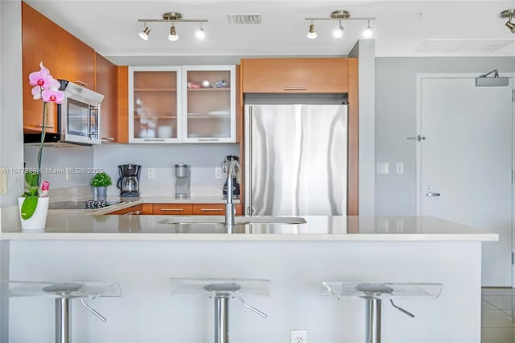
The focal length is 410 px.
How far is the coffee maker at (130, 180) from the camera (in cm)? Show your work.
Edge pixels: (128, 163), (128, 197)
Real span ≈ 35.6 cm
Apparent span = 197 - 163 = 34 px
Depth = focal length · real span / apparent span = 410 · 35.6 / 34 = 429.3 cm
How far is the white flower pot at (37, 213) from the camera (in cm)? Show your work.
Edge pixels: (39, 197), (39, 230)
Real span ≈ 17.0 cm
Apparent span = 230 - 197 = 33 px
Depth = focal length · real span / apparent span = 410 · 17.0 / 33 = 211.2 cm
